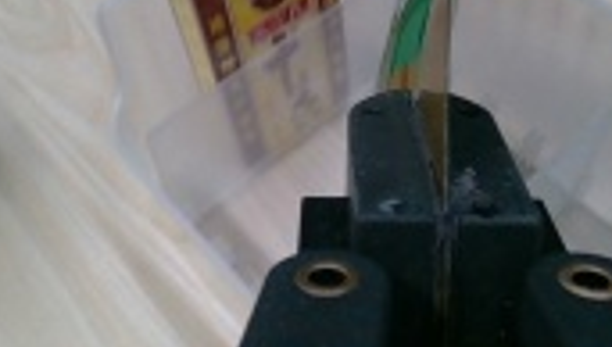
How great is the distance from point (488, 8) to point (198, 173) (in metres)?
0.13

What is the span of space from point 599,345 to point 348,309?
0.02m

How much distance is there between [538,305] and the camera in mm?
69

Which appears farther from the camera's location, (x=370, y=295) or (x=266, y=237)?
(x=266, y=237)

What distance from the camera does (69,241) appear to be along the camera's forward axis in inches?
13.03

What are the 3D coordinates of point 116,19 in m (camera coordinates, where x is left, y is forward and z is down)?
(0.069, 0.282, -0.056)

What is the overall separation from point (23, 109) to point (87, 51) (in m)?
0.04

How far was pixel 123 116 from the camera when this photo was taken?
0.30 meters

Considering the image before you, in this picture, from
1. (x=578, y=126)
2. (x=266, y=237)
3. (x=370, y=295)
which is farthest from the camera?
(x=266, y=237)

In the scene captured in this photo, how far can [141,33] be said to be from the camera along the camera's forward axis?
292mm

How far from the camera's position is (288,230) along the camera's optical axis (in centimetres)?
32.2

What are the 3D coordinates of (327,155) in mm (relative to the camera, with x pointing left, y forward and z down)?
(-10, 342, -8)

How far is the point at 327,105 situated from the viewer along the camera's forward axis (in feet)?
1.12

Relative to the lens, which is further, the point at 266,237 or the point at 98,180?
the point at 98,180

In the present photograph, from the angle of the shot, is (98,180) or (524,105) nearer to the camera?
(524,105)

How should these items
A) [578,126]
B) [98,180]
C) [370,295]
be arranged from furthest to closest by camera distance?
[98,180] > [578,126] > [370,295]

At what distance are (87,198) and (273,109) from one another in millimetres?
93

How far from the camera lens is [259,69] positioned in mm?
291

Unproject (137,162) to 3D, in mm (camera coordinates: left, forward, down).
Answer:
(61, 287, -4)

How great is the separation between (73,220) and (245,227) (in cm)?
7.4

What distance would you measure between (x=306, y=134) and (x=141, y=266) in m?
0.09

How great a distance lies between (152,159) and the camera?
285mm

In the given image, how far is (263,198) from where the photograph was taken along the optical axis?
33.2 centimetres
